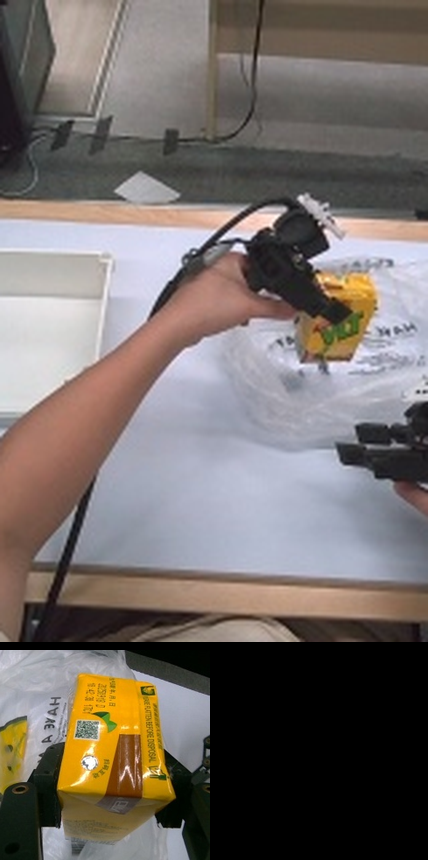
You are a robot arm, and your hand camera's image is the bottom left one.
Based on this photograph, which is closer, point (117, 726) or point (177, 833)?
point (117, 726)

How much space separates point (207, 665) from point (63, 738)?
4.029 feet

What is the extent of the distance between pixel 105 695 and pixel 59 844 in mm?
179

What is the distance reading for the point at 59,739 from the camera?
254 mm

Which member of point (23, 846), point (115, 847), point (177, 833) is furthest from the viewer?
point (177, 833)

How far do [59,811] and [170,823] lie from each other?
0.161 feet

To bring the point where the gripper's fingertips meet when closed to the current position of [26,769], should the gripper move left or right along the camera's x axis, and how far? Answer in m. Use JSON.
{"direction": "left", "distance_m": 0.094}

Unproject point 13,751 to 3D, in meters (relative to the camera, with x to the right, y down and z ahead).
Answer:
(-0.113, -0.004, 0.223)

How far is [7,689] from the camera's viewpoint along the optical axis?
242 millimetres

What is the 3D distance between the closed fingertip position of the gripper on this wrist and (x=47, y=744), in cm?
15.3

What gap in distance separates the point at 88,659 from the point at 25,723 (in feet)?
0.45

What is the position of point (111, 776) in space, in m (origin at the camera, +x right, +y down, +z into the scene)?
(0.002, 0.008, 0.073)

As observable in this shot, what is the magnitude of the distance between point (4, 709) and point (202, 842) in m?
0.26

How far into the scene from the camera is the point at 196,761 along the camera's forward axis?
11.95 inches

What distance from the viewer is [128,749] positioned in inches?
3.12

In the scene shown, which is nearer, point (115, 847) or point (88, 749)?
point (88, 749)

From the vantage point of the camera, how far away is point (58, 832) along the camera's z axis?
210mm

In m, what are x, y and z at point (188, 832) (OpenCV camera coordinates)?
(0.033, 0.030, 0.078)

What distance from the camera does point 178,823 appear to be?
0.286 feet

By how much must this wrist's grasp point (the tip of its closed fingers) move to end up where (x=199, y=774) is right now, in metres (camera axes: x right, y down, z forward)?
(0.099, 0.018, 0.094)

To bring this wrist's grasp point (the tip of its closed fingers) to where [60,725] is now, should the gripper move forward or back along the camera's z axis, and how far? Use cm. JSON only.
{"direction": "forward", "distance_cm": 15.1}

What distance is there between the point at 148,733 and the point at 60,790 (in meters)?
0.04

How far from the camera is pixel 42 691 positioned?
0.26m

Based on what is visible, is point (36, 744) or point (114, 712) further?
point (36, 744)

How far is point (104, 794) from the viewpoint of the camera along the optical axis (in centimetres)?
7.0

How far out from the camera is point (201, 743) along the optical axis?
0.32m

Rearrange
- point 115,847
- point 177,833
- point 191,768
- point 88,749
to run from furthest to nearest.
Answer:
point 191,768
point 177,833
point 115,847
point 88,749
